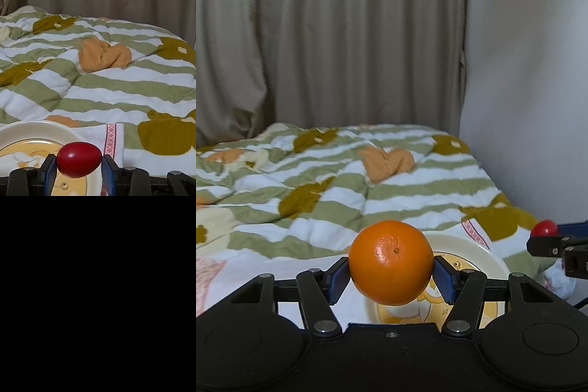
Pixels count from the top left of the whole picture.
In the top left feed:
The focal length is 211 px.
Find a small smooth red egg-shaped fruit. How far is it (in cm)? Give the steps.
Pixel: (78, 159)
Opposite edges: (79, 141), (79, 177)
Apparent size = 177 - 141 = 36 px
Physical size ≈ 2.5 cm
Depth = focal length × physical size / apparent size = 211 × 2.5 / 36 = 14.7 cm
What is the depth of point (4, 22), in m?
1.109
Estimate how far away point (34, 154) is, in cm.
32.4
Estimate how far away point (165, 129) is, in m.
0.478
